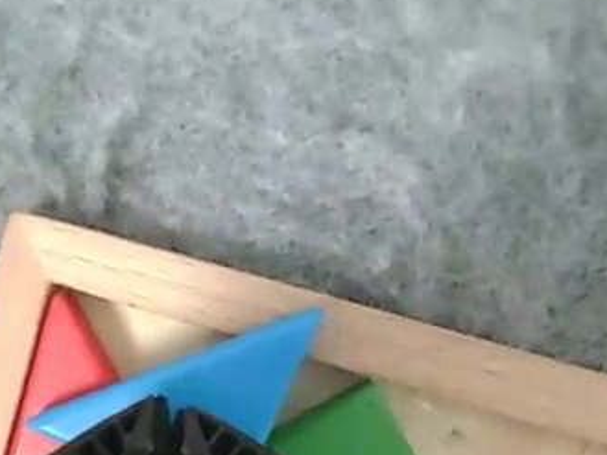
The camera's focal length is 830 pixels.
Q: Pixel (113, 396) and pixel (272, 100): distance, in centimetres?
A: 5.5 centimetres
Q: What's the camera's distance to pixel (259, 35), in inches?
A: 5.6 inches
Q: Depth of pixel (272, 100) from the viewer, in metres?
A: 0.141 metres
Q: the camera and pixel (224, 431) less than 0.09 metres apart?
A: no
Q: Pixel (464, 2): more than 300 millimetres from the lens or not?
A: no
